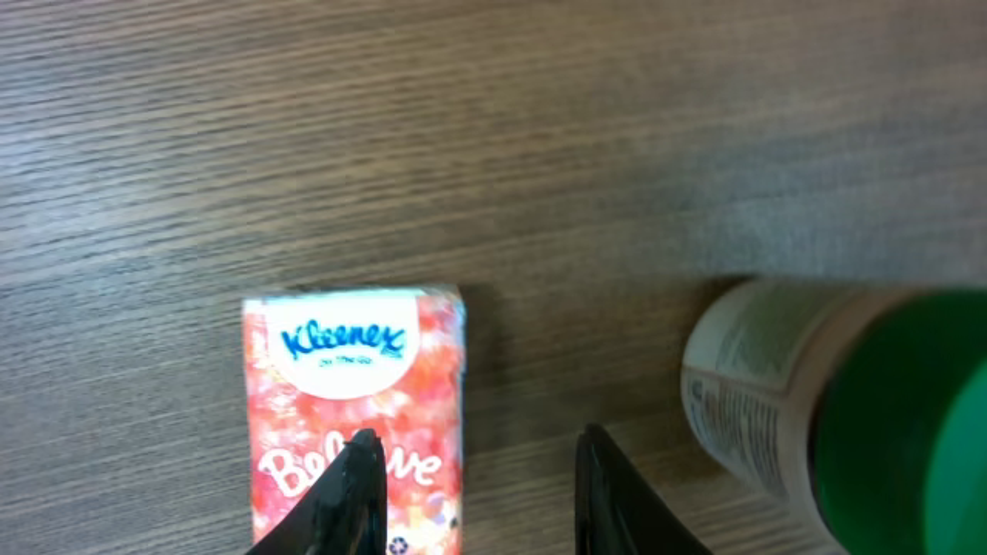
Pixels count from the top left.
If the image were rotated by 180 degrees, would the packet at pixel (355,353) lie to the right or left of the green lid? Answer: Right
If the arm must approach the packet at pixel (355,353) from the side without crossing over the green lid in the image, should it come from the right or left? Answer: Left
